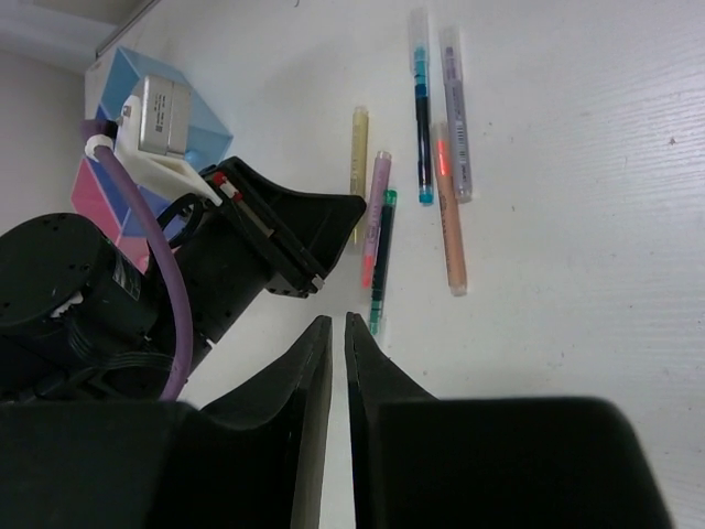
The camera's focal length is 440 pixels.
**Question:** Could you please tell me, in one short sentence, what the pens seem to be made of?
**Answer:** The pens seem to be made of plastic.

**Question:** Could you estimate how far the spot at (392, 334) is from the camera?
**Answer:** about 0.332 meters

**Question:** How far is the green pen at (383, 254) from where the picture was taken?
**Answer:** about 0.333 meters

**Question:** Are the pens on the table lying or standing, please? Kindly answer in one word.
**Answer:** Lying

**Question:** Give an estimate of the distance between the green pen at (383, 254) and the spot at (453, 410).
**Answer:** about 0.301 meters

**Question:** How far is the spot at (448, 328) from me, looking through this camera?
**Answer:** about 0.302 meters

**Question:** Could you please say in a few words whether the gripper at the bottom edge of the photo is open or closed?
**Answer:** Almost fully closed.

